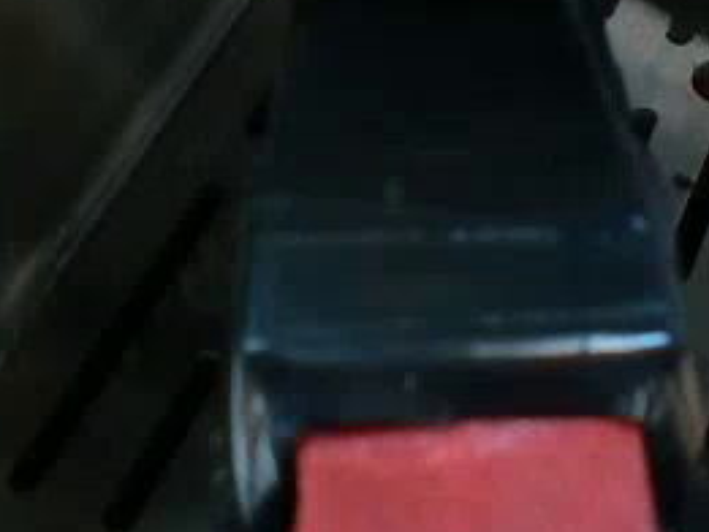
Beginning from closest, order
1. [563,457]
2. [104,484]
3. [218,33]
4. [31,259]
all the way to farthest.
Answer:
[563,457] → [104,484] → [31,259] → [218,33]

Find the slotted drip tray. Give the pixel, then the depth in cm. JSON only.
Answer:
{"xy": [139, 416], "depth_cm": 25.9}

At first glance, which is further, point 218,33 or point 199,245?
point 218,33

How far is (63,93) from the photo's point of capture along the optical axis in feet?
0.870

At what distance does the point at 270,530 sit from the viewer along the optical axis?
0.093 metres

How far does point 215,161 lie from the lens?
0.958 feet

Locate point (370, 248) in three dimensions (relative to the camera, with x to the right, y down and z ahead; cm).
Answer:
(0.1, -0.1, 9.1)

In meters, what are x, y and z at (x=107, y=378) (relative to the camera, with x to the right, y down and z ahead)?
(-0.039, 0.018, 0.264)

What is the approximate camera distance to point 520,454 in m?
0.087

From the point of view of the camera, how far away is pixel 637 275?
0.091 meters

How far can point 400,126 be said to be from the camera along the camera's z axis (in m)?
0.099

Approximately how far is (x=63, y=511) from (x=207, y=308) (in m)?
0.043

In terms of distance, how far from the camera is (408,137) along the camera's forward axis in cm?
9.8

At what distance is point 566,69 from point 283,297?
2.6 cm

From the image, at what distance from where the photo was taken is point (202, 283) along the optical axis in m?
0.275

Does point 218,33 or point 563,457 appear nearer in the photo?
point 563,457
